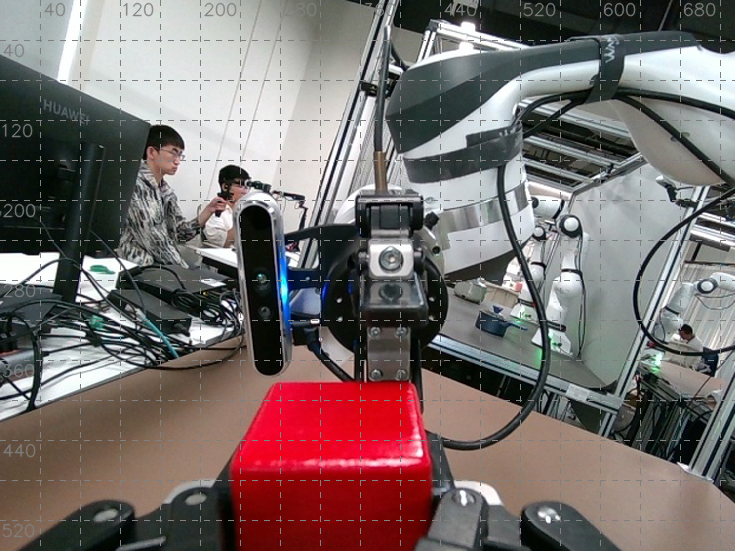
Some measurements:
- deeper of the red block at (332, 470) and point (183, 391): Point (183, 391).
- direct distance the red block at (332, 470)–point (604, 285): 245 cm.
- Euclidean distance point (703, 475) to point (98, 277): 160 cm.
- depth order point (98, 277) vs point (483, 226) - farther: Point (98, 277).
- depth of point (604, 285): 225 cm.
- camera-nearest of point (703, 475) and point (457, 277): Point (457, 277).
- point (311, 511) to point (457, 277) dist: 31 cm.
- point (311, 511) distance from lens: 11 cm.
